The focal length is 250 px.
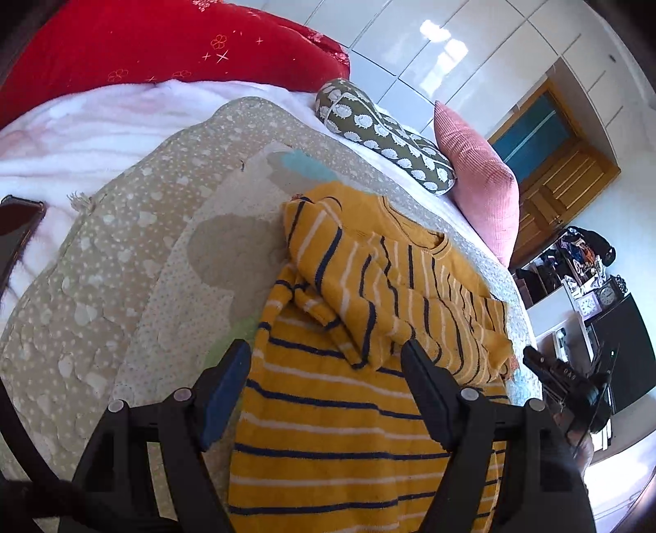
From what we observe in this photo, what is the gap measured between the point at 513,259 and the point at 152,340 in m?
2.883

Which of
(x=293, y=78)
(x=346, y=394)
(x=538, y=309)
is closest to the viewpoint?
(x=346, y=394)

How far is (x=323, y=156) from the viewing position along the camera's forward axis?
372 millimetres

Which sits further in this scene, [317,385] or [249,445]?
[317,385]

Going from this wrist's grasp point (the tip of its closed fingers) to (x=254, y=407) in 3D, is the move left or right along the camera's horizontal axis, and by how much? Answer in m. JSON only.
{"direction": "left", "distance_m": 0.045}

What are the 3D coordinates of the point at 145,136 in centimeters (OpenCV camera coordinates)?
(-21.3, -16.5, 20.6)

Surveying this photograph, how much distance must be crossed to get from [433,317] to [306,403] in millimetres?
170

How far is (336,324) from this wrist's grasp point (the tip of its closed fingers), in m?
0.066

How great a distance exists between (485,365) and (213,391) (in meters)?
0.309

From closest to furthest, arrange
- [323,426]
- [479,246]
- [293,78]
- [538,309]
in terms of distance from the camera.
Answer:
1. [323,426]
2. [293,78]
3. [479,246]
4. [538,309]

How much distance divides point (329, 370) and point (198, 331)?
0.099 meters

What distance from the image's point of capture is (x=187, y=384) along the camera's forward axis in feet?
0.421

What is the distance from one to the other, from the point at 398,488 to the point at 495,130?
2.962m

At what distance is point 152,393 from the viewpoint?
11.1 cm

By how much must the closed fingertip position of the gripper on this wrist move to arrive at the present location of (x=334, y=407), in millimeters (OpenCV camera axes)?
(6, 59, 33)

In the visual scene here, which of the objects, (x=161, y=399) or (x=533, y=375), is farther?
(x=533, y=375)

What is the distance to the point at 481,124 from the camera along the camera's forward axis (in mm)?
1484

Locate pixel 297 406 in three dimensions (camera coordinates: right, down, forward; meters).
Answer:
(-0.020, 0.088, 0.156)

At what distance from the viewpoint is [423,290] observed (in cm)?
28.4

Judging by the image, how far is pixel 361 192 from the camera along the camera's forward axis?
355 millimetres

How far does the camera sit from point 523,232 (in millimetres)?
2111

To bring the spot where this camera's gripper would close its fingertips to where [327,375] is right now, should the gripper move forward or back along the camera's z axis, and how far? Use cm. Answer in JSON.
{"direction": "forward", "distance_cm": 4.7}

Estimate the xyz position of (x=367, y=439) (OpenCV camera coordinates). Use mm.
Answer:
(30, 117, 153)

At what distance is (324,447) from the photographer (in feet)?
0.469

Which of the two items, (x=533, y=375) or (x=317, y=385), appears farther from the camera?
(x=533, y=375)

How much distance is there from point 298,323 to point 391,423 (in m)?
0.117

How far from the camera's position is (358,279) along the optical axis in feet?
0.713
